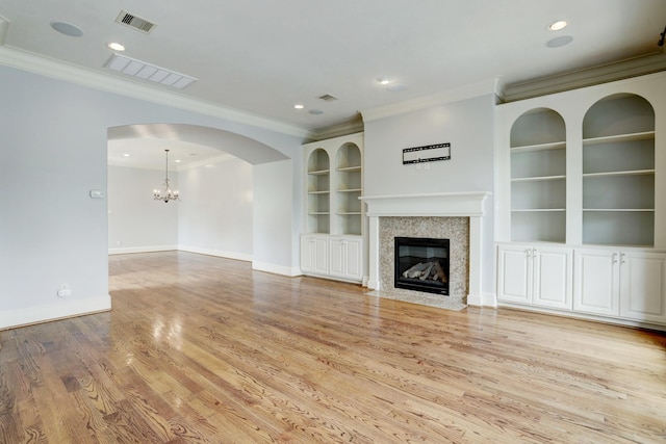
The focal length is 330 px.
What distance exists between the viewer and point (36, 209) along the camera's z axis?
12.3ft

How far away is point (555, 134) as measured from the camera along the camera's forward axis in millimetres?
4363

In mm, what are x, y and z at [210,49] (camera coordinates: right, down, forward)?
(-1321, -1867, 3516)

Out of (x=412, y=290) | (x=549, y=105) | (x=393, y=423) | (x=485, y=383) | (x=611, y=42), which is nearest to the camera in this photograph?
(x=393, y=423)

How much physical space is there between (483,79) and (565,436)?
3.98 meters

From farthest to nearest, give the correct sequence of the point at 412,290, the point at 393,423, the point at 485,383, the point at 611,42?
the point at 412,290 → the point at 611,42 → the point at 485,383 → the point at 393,423

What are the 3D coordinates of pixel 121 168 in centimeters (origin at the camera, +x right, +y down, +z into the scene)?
(-695, -174, 1067)

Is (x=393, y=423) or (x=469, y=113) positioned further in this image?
(x=469, y=113)

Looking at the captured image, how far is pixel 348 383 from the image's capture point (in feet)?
7.88

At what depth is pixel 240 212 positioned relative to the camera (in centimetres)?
937

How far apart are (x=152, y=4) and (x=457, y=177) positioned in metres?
4.02

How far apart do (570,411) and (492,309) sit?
2351 millimetres

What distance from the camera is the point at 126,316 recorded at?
4.02 meters

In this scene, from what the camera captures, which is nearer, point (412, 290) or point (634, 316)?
point (634, 316)

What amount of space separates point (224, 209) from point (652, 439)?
9745 millimetres

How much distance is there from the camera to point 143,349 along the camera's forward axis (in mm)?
3002

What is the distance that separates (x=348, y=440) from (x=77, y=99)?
15.7 feet

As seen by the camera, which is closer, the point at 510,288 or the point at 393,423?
the point at 393,423

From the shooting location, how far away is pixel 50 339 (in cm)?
328

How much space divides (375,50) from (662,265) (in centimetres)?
377

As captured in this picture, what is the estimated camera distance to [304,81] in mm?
4375

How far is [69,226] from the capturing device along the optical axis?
3980 mm

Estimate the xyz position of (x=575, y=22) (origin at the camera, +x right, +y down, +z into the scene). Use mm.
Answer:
(2267, -1864, 3035)
